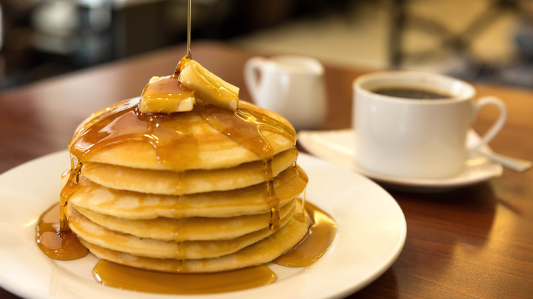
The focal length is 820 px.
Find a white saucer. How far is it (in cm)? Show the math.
Position in the image: (345, 158)
Endpoints: (298, 141), (501, 174)
Size in pixels = sqrt((501 - 298)^2 + (174 - 141)^2) = 206 px
Real size: about 15.2 cm
Depth = focal length * real size / size in pixels = 820 * 15.2 / 206 = 60.5 cm
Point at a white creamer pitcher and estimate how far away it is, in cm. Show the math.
Position in the image: (288, 88)
Endpoints: (247, 61), (325, 110)
Size in pixels = sqrt((325 - 247)^2 + (110 - 61)^2) = 92 px
Real size: about 8.0 cm
Depth = focal length * real size / size in pixels = 820 * 8.0 / 92 = 71.3 cm
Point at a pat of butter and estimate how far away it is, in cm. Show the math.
Position in the image: (166, 96)
Endpoints: (141, 96), (194, 96)
Size in pixels = 194 - 141 = 53 px
Real size: about 2.9 cm
Depth = focal length * real size / size in pixels = 820 * 2.9 / 53 = 44.9 cm
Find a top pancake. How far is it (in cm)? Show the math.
Position in the image: (178, 137)
Endpoints: (69, 143), (294, 135)
Size in pixels = sqrt((294 - 69)^2 + (143 - 135)^2) = 225 px
Real size: about 12.0 cm
Depth = focal length * real size / size in pixels = 820 * 12.0 / 225 = 43.7 cm
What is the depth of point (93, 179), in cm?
43.8
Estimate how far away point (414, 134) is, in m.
0.570
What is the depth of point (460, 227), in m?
0.520
